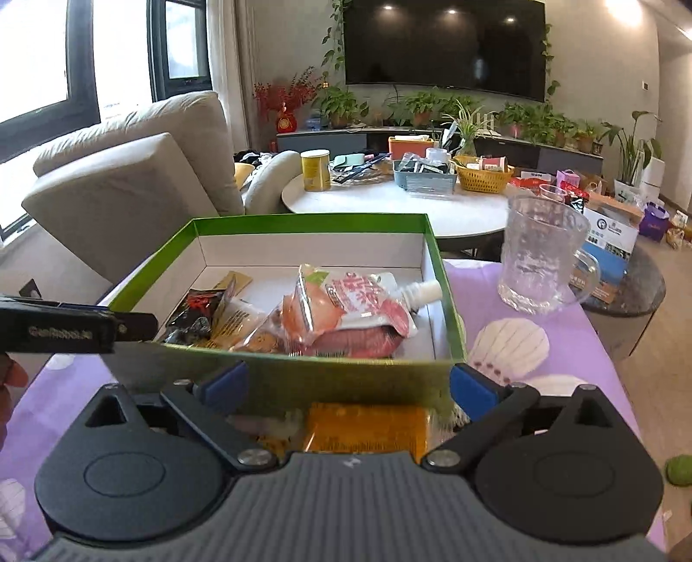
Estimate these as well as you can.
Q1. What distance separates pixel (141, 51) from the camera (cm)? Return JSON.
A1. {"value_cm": 113.5}

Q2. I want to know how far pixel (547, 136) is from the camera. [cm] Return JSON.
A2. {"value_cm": 190.2}

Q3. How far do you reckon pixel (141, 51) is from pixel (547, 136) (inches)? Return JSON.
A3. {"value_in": 109.7}

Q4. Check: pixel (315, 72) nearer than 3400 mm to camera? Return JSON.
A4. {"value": true}

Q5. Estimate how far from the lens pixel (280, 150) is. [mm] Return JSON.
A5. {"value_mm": 2213}

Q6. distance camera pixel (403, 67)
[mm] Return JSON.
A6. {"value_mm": 1910}

